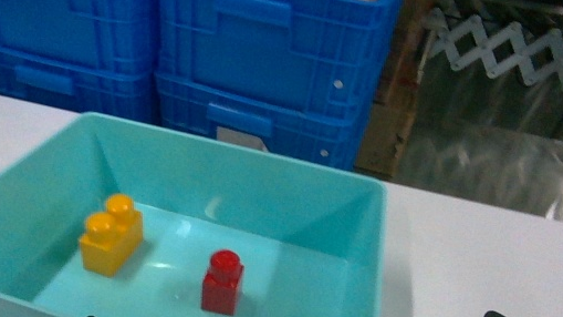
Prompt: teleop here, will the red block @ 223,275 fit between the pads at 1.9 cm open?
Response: Nope.

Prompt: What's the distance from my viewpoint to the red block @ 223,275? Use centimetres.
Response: 37.8 cm.

